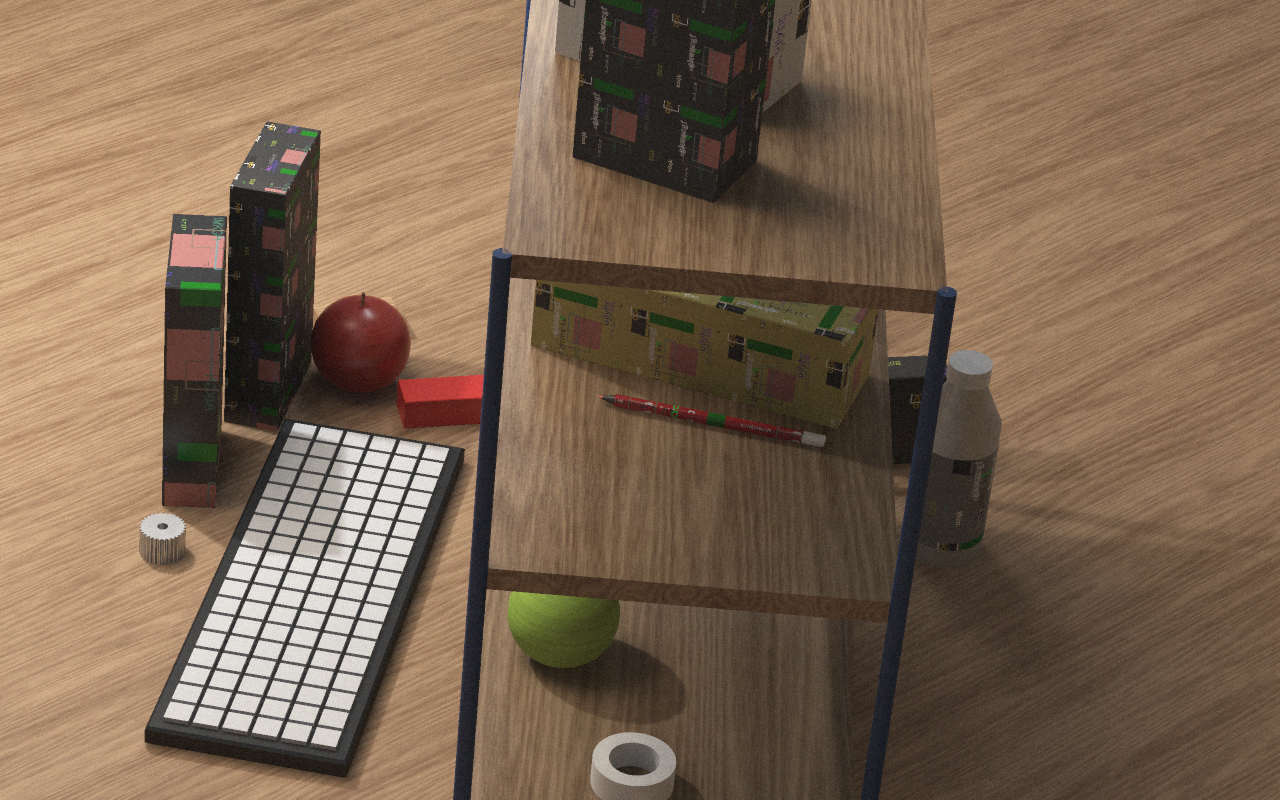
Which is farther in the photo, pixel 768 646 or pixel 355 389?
pixel 355 389

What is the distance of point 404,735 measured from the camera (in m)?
2.38

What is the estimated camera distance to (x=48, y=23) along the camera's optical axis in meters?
3.11

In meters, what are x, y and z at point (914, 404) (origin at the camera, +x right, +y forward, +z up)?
(0.194, 2.649, -0.003)

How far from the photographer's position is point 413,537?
8.289 ft

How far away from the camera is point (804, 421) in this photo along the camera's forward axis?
7.558 feet

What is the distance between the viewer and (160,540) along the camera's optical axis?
8.182 feet

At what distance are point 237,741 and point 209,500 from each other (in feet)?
0.88

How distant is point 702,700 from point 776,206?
0.44m

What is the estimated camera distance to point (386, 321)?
8.740 ft

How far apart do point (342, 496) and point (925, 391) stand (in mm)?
612

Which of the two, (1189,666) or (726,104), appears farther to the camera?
(1189,666)

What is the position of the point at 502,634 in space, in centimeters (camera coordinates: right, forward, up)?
(-9.0, 245.0, -15.4)

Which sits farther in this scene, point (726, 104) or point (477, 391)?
point (477, 391)

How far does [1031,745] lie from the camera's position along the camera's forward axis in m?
2.42

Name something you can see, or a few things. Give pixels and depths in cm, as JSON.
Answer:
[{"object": "gear", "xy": [162, 539], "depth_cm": 249.5}]

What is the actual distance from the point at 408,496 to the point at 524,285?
0.23 m

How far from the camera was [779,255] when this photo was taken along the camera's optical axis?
6.742 ft
